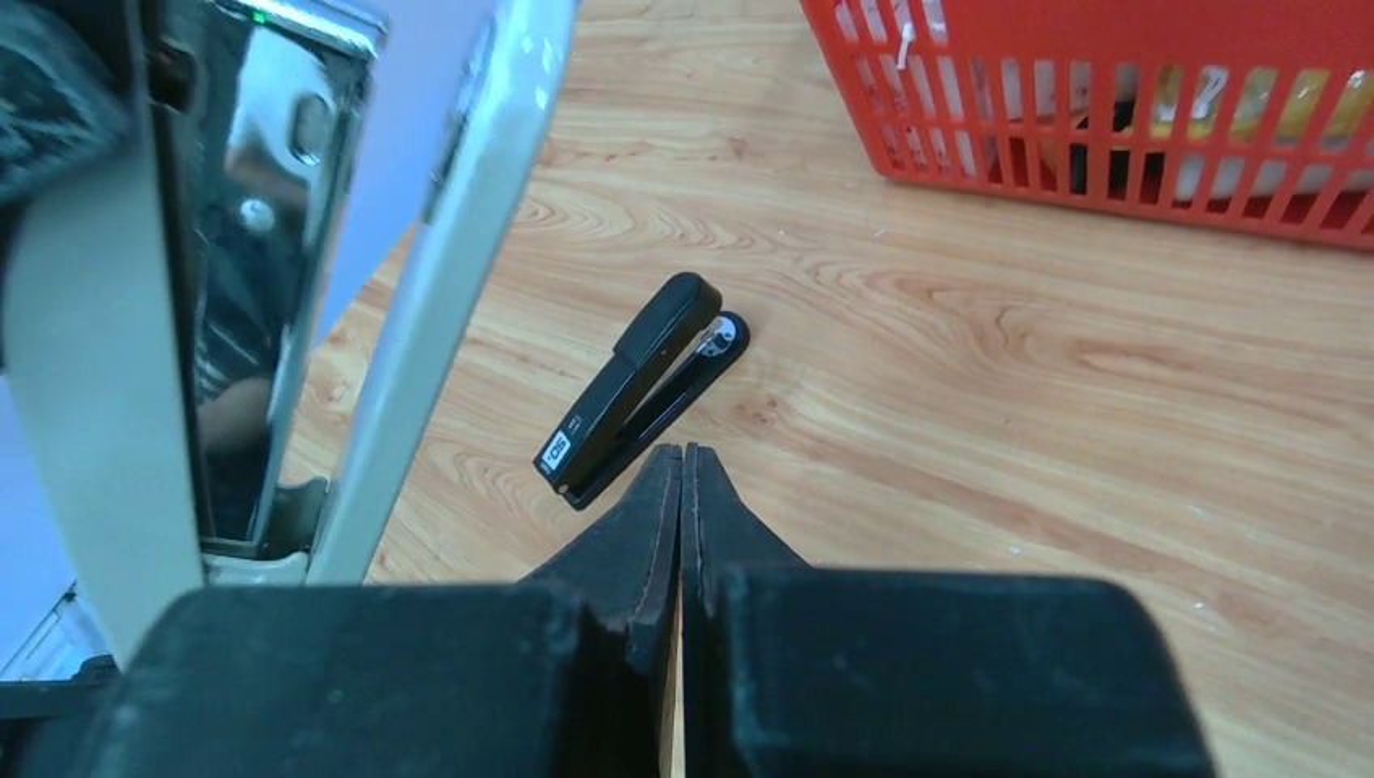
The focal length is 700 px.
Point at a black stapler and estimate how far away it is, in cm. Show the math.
Pixel: (622, 414)
Edge pixels: (544, 477), (720, 302)
Size in the image = √((720 - 544)² + (477 - 302)²) = 248 px
Real size ≈ 14.0 cm
Depth = focal length · real size / size in the image = 700 · 14.0 / 248 = 39.5 cm
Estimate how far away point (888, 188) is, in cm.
44.3
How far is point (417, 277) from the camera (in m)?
0.088
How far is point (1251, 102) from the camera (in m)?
0.276
